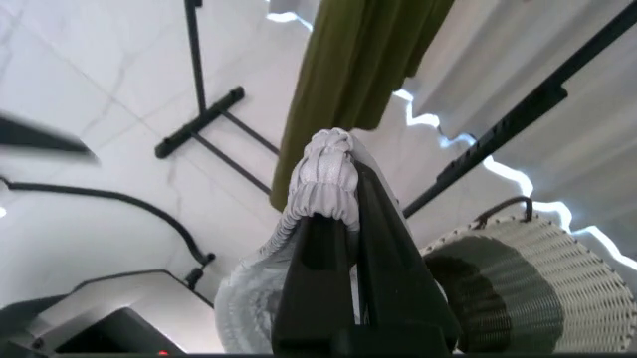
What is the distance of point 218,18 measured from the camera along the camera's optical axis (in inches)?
55.48

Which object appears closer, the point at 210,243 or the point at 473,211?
the point at 210,243

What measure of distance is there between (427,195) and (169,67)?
1057 mm

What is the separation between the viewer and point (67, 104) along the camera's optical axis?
1.05m

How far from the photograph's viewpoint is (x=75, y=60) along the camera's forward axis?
1135 mm

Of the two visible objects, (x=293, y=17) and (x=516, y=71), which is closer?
(x=516, y=71)

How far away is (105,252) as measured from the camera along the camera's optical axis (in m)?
0.88

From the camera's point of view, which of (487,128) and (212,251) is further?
(487,128)

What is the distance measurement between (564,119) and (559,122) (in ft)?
0.06

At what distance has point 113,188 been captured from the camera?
0.96 meters

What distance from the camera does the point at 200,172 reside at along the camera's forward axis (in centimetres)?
105.4

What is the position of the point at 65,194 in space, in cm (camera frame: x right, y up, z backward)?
(-72.1, -4.3, -91.6)

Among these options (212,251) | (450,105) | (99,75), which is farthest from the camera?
(450,105)

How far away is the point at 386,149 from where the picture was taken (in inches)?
50.89

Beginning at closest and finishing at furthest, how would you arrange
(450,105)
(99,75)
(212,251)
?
1. (212,251)
2. (99,75)
3. (450,105)

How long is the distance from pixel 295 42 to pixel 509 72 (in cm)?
87.2

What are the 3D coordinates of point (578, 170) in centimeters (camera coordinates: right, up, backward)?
(96.2, 3.2, -116.7)

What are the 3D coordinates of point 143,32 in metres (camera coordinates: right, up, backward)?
(-0.688, 0.588, -1.275)

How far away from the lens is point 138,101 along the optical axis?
112.2 cm

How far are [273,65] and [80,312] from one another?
1.09 metres

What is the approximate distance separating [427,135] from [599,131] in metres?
0.57

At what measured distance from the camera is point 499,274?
2.954 ft

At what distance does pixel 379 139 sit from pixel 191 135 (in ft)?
2.34
